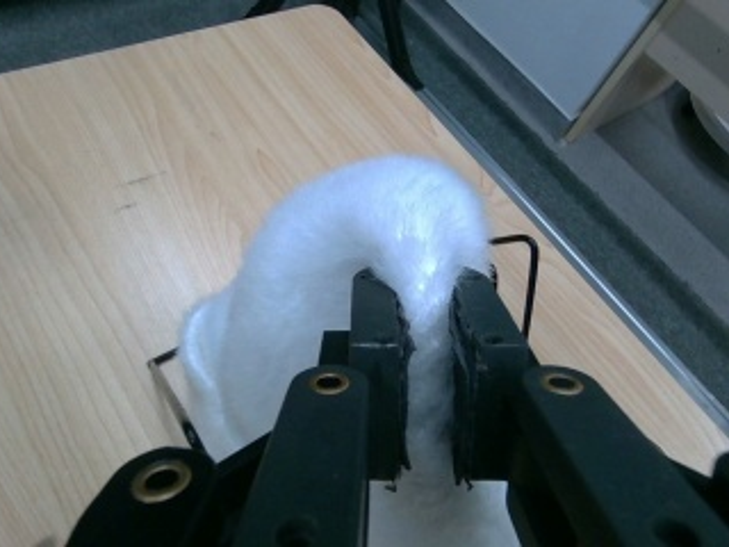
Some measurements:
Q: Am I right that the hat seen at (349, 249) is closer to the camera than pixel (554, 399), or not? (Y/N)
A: N
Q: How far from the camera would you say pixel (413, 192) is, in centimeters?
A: Measured from the camera, pixel (413, 192) is 13.2 cm away.
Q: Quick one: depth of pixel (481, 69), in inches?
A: The distance from the camera to pixel (481, 69) is 58.5 in.
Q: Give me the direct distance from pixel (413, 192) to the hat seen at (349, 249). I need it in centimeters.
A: Pixel (413, 192) and the hat seen at (349, 249) sit about 2.3 cm from each other.
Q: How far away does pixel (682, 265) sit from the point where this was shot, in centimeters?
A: The range from the camera to pixel (682, 265) is 130.1 cm.
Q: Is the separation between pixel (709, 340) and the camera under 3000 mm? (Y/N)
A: Y
